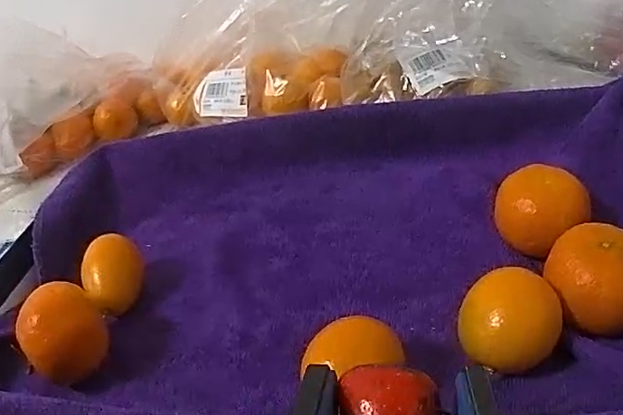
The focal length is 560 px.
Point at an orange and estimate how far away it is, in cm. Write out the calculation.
Position in the image: (353, 344)
Edge pixels: (303, 352), (398, 337)
Size in pixels = sqrt((398 - 303)**2 + (352 - 337)**2) = 96 px
Real size ~ 3.0 cm
Depth = focal length * real size / size in pixels = 560 * 3.0 / 96 = 17.5 cm
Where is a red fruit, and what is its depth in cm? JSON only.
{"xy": [390, 414], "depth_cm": 11.1}
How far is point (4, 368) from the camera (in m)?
0.212
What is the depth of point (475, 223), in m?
0.250
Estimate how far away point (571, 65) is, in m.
0.330
